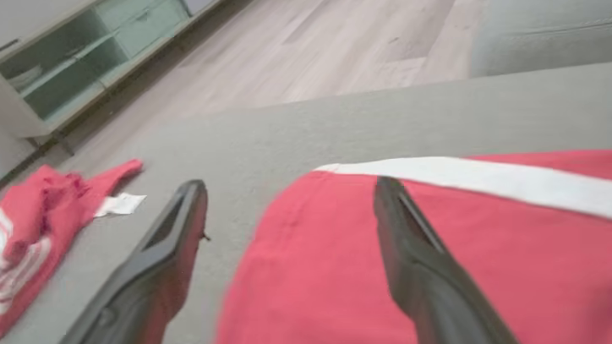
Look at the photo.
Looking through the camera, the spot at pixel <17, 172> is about 1.940 metres away.
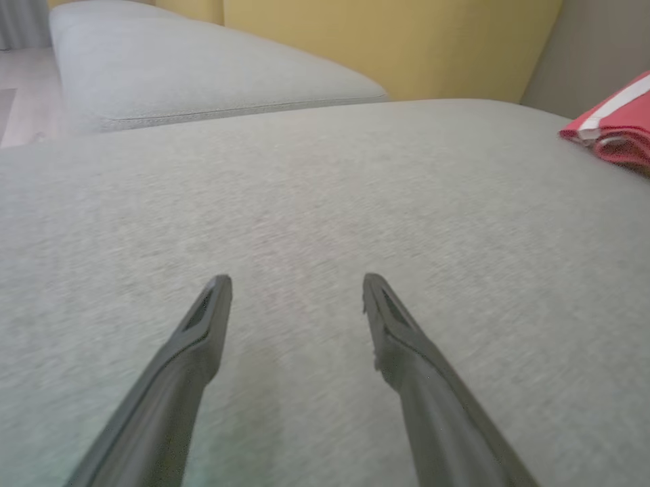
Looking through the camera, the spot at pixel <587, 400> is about 0.117 metres away.
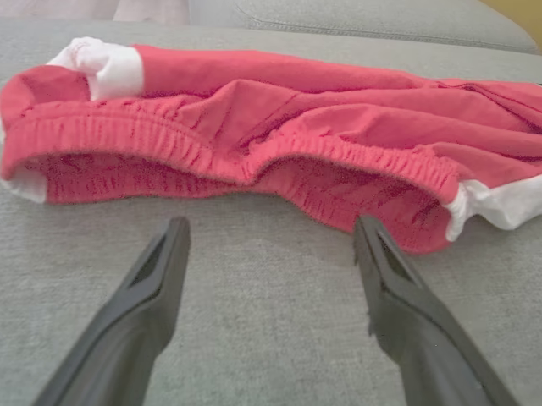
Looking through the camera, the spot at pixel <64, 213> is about 0.171 metres away.
